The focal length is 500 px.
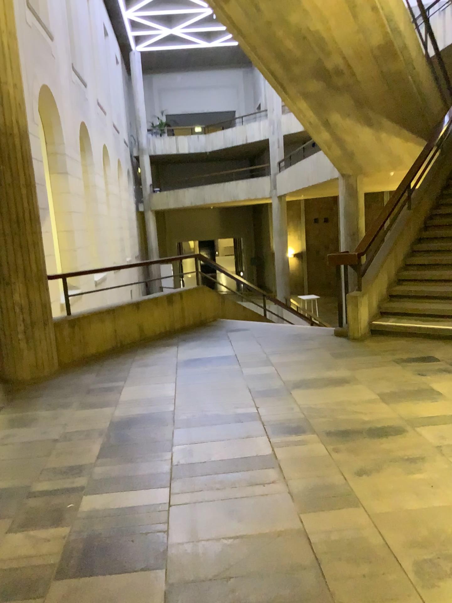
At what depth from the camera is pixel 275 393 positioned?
384 cm

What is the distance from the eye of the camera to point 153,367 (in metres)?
4.72

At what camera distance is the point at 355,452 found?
2.84 meters

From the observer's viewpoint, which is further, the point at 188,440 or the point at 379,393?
the point at 379,393

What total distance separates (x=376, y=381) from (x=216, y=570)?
7.74 ft

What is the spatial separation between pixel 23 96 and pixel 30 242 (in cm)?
131

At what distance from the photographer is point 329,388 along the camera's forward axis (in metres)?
3.87

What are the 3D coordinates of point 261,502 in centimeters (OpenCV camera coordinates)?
(17, 99, 241)

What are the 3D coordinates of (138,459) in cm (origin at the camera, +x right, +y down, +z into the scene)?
(-50, 95, 291)

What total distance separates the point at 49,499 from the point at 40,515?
14 centimetres

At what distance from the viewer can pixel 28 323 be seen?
182 inches

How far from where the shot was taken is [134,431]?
331 cm

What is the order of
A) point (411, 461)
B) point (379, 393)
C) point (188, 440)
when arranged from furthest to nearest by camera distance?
point (379, 393) → point (188, 440) → point (411, 461)

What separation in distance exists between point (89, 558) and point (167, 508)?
0.43 m

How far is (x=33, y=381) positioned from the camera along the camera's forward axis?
4.65 m

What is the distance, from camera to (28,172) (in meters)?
4.50

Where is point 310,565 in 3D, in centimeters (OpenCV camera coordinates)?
(33, 105, 195)

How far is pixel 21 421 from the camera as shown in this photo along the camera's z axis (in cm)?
363

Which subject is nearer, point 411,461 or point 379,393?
point 411,461

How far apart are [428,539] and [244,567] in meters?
0.76

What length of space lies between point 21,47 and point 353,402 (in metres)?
4.22

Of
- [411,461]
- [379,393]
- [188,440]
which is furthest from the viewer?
[379,393]
